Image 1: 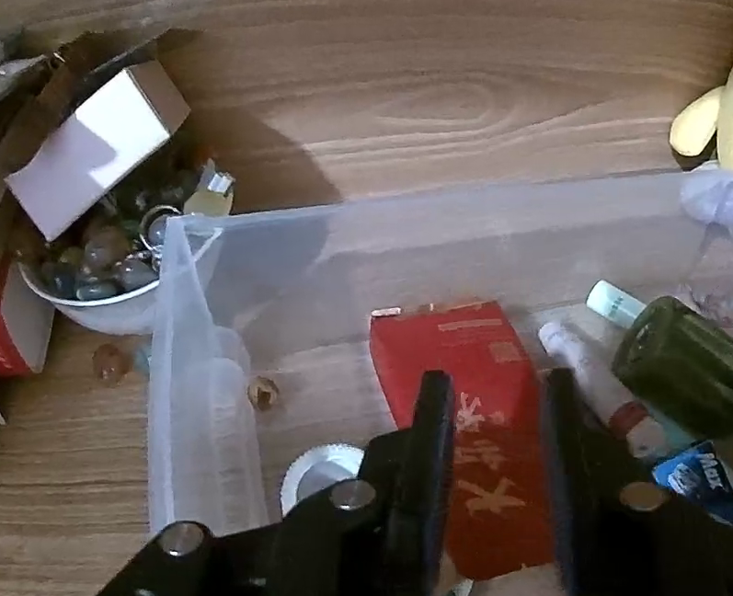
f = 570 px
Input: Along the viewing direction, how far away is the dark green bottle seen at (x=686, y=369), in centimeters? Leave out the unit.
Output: 18.9
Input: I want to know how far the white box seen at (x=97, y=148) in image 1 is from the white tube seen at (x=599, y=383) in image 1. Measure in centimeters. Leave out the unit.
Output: 21.5
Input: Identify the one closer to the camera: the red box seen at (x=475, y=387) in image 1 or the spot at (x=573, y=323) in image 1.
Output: red box seen at (x=475, y=387) in image 1
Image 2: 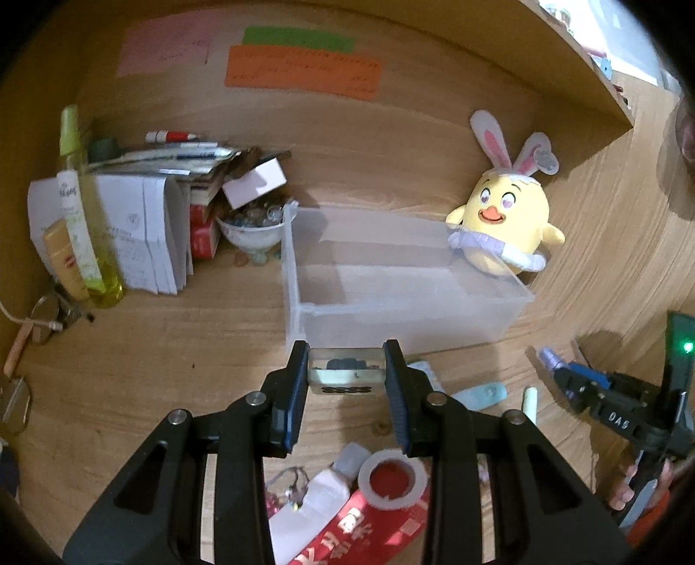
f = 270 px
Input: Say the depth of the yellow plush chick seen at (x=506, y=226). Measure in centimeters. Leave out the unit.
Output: 33.8
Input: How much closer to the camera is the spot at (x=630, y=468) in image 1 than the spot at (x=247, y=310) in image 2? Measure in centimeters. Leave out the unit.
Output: 17.7
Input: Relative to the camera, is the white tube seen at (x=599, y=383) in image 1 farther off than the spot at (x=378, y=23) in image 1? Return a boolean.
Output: False
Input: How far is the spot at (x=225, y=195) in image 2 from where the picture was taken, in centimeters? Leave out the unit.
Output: 29.4
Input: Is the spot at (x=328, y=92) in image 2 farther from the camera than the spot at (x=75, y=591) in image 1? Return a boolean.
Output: True
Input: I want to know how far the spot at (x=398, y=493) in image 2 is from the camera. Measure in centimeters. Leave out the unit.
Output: 12.6
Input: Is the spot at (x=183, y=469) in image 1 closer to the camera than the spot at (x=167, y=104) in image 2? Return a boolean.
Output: True
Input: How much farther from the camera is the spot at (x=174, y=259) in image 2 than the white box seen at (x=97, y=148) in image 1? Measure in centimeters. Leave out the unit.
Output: 3.1
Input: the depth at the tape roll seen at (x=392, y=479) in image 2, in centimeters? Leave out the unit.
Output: 13.4
